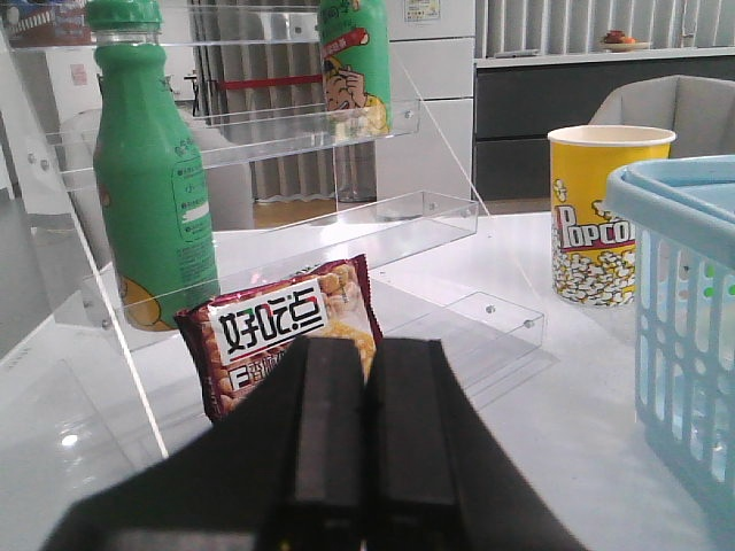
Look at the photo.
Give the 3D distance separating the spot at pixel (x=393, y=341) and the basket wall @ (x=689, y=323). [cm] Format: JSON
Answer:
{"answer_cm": 27.8}
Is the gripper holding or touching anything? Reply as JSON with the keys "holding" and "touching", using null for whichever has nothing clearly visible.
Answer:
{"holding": null, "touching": null}
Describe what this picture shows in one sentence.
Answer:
A dark gripper points across a white table at a clear tiered rack holding a red and brown snack packet and green bottles or containers, with a yellow popcorn cup and a light blue plastic basket to the right and cabinets behind.
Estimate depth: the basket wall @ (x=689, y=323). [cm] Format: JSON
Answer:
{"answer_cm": 32.5}
